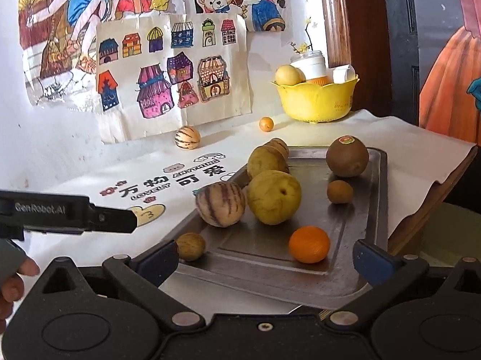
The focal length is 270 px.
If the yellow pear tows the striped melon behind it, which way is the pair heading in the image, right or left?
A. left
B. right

B

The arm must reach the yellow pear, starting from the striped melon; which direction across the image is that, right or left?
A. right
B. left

A

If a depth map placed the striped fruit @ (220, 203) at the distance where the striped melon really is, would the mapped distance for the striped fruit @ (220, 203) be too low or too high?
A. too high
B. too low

A

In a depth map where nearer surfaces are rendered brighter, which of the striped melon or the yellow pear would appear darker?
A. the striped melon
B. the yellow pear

A

